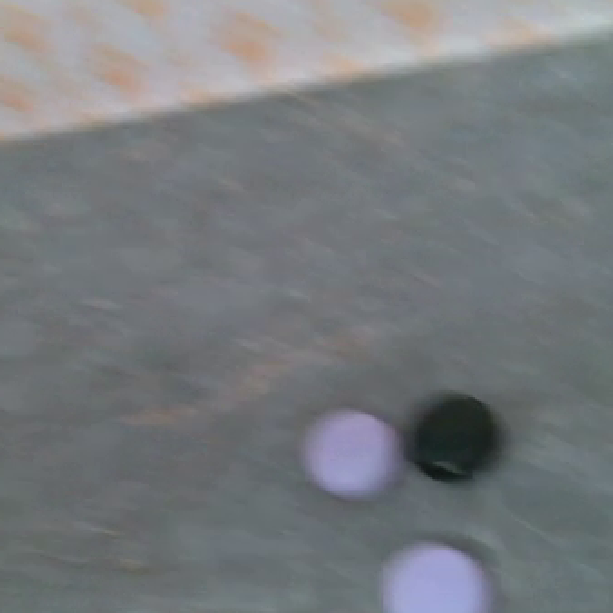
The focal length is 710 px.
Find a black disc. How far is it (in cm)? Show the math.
Position in the image: (456, 436)
Edge pixels: (422, 470), (486, 406)
Size in the image = √((486 − 422)² + (470 − 406)²) = 91 px
Actual size ≈ 4.7 cm
Depth = focal length × actual size / size in the image = 710 × 4.7 / 91 = 36.7 cm
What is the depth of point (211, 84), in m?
0.649
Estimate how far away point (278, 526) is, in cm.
41.0
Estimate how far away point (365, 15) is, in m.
0.545
